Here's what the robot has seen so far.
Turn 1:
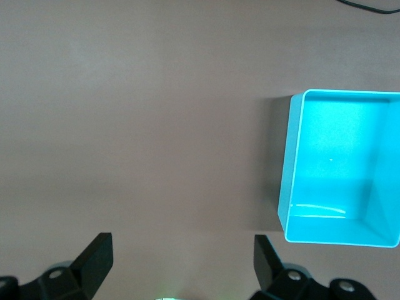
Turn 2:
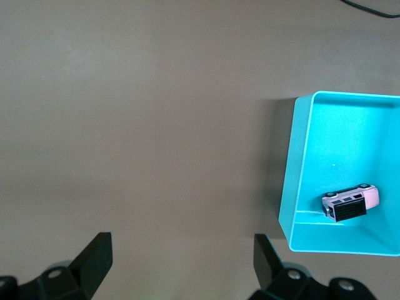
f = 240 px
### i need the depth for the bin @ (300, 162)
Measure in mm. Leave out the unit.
445

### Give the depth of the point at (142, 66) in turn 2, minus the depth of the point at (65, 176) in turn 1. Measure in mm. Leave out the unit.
-108

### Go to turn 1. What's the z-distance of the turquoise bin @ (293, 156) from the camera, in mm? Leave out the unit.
475

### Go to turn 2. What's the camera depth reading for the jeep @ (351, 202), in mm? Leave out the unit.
522

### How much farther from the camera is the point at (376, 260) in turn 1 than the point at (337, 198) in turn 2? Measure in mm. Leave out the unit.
88

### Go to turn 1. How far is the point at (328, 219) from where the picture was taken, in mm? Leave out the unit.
601

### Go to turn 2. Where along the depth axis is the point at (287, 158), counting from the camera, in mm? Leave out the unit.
547

